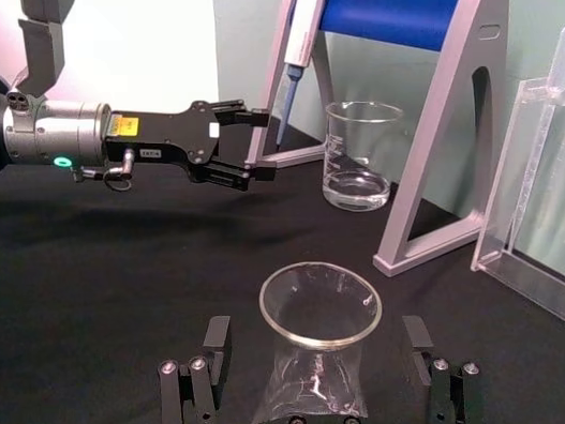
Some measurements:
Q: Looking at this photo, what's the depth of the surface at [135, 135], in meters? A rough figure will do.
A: 0.36
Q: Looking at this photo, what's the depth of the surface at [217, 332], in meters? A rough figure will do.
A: 0.15
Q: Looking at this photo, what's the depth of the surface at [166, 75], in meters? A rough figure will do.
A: 1.02
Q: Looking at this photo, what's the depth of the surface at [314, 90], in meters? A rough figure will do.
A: 0.71
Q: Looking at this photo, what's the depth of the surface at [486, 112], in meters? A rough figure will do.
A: 0.39
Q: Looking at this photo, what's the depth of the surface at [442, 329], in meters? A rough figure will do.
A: 0.34
